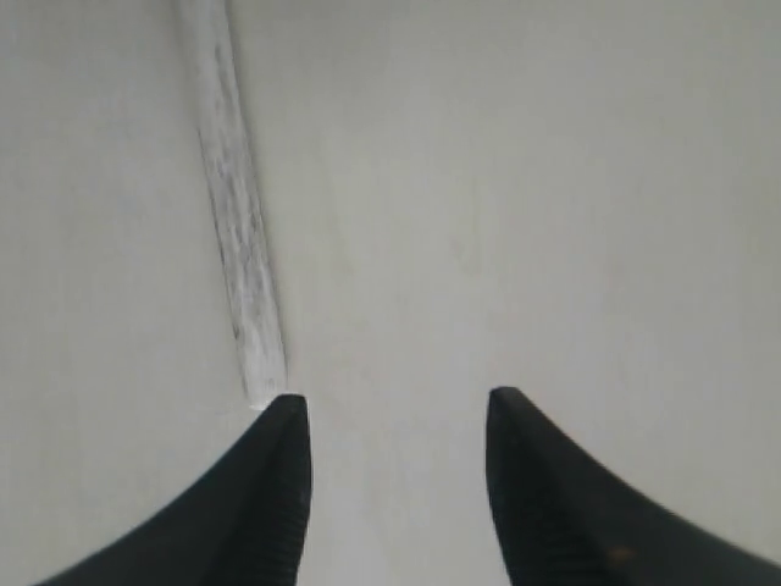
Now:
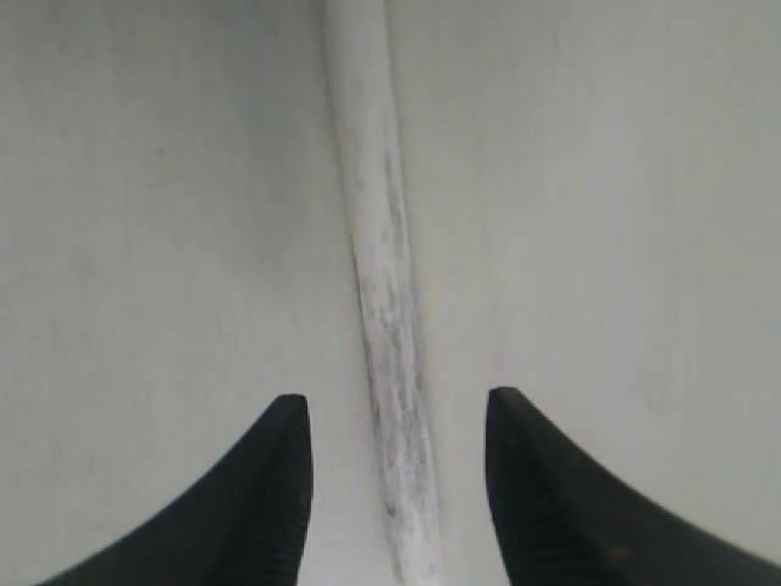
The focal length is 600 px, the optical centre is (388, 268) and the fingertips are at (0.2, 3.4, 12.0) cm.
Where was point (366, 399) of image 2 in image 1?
[214, 237]
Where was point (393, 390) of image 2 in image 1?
[231, 227]
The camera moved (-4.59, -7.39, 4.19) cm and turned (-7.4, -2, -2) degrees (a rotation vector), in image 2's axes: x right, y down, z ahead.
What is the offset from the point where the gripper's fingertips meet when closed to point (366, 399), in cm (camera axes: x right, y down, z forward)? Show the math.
Same point in image 1: (214, 237)
Lens distortion: small
Without the rotation = (214, 237) rotated by (7.4, 2, 2) degrees = (237, 153)
Disparity in y = 153 - 399 = -246 px
Pixels from centre = 153 - 268 = -115 px
Depth = (focal length · move down - pixels from centre · move ahead) / disparity = (600 · (-7.39) - (-115) · 4.19) / (-246) = (-4434 - (-481.85)) / (-246) = -3952.15 / (-246) = 16.1 cm
Right of the camera = (x - centre x) · depth / focal length = (366 - 388) · 16.1 / 600 = -0.6 cm
Down from the camera = (y - centre y) · depth / focal length = (399 - 268) · 16.1 / 600 = 3.5 cm
Offset = (right, down, depth) - fingertips = (-0.6, 3.5, 16.1) - (0.2, 3.4, 12.0) = (-0.8, 0.1, 4.1) cm
Would the fingertips close on that exact spot? no
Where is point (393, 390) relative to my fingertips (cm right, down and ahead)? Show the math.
Same point in image 1: (231, 227)
Lens distortion: small
Without the rotation = (231, 227) rotated by (7.4, 2, 2) degrees = (254, 144)
Disparity in y = 144 - 390 = -246 px
Pixels from centre = 144 - 268 = -124 px
Depth = (focal length · move down - pixels from centre · move ahead) / disparity = (600 · (-7.39) - (-124) · 4.19) / (-246) = (-4434 - (-519.56)) / (-246) = -3914.44 / (-246) = 15.9 cm
Right of the camera = (x - centre x) · depth / focal length = (393 - 388) · 15.9 / 600 = 0.1 cm
Down from the camera = (y - centre y) · depth / focal length = (390 - 268) · 15.9 / 600 = 3.2 cm
Offset = (right, down, depth) - fingertips = (0.1, 3.2, 15.9) - (0.2, 3.4, 12.0) = (-0.1, -0.2, 3.9) cm
Would the fingertips close on that exact spot? no
